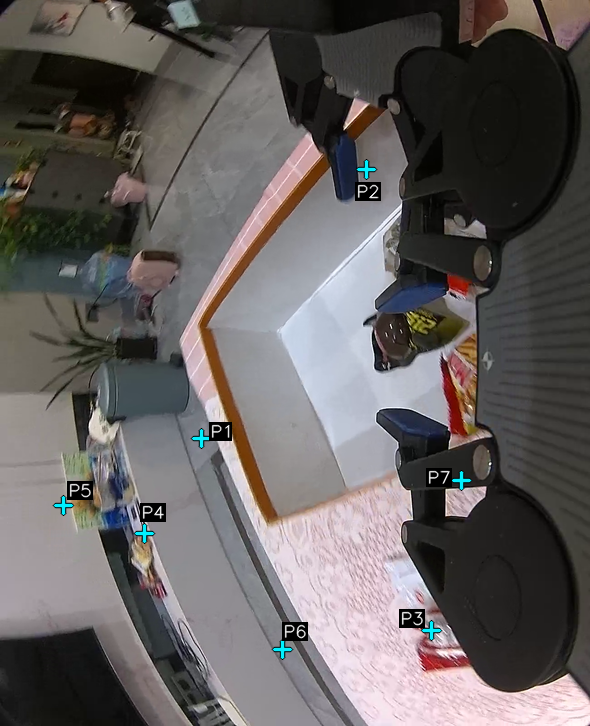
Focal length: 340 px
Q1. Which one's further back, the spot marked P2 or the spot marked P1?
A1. The spot marked P1, I'd say.

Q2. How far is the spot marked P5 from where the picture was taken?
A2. Estimated at 1157 millimetres.

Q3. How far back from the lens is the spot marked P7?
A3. Around 67 millimetres.

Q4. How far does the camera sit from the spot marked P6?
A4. I'd say 1045 millimetres.

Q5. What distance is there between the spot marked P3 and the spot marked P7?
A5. Roughly 267 millimetres in a straight line.

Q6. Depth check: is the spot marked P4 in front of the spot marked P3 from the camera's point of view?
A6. no

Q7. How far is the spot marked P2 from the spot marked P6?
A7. Looks like 1608 millimetres.

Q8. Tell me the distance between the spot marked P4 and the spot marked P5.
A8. About 428 millimetres, straight-line.

